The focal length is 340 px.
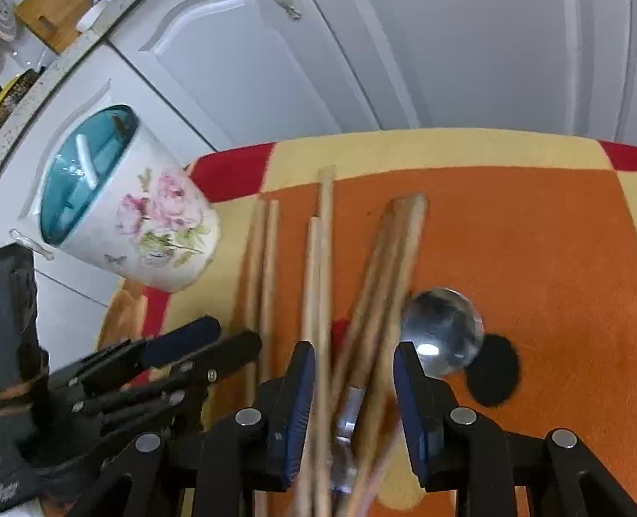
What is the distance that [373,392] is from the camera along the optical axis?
0.154 metres

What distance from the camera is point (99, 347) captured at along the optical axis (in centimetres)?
31.0

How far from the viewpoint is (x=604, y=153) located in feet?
0.482

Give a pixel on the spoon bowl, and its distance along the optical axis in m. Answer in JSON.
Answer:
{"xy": [443, 331], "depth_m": 0.142}

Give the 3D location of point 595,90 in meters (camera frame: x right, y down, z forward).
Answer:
(0.412, -0.264, 0.333)

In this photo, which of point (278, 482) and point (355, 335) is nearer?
point (278, 482)

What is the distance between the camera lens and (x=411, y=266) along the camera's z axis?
0.179 m

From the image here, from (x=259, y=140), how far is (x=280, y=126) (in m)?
0.090

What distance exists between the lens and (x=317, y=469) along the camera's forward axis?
14.3 centimetres

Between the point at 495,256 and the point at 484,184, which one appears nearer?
the point at 495,256

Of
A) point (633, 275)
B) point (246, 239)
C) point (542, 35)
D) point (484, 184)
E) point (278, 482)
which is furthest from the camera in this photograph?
point (542, 35)

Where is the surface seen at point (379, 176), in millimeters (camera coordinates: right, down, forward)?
(41, -56, 223)

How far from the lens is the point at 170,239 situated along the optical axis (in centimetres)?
23.5

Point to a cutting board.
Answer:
(55, 0)

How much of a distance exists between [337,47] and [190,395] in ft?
1.715

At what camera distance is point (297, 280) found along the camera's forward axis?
21.6cm

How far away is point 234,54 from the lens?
1.716 feet

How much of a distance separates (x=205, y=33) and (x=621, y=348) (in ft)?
2.237

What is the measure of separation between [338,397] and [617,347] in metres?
0.143
